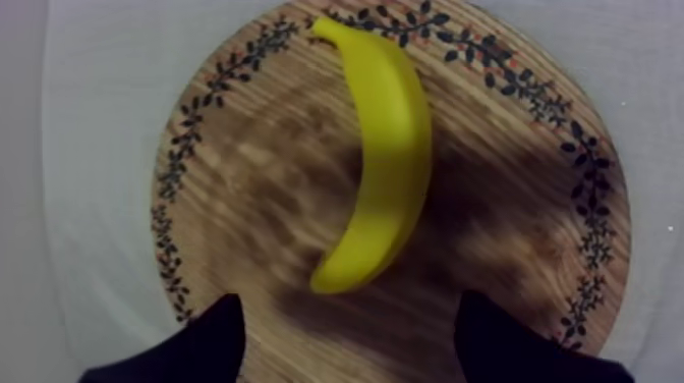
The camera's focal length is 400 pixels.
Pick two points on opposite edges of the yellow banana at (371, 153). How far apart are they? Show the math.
Actual span ~ 13.6 cm
Endpoints: (371, 279), (372, 34)
Span in pixels = sqrt((372 - 371)**2 + (279 - 34)**2) = 245 px
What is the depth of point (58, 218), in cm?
36.2
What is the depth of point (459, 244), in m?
0.22
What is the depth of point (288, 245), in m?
0.26
